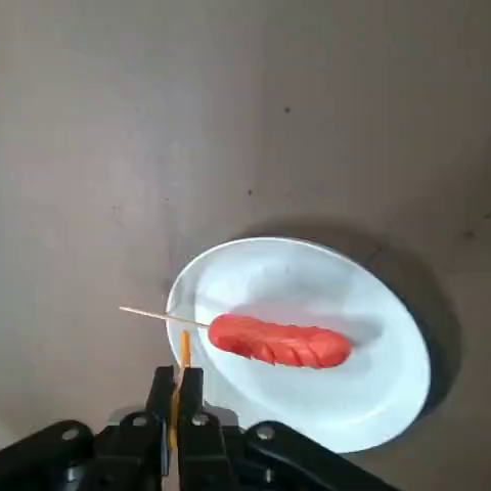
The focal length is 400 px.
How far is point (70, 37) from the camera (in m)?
0.27
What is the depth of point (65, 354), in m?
0.44
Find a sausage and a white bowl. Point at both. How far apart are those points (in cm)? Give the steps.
Sausage: at (291, 345), depth ≈ 26.2 cm
White bowl: at (352, 406), depth ≈ 28.9 cm
Difference in the image plane ≈ 7.3 cm
Depth difference = 28.9 - 26.2 = 2.7 cm
Distance = sqrt(difference in the image plane^2 + depth difference^2) = sqrt(7.3^2 + 2.7^2) = 7.8 cm
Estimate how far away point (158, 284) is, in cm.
32.9
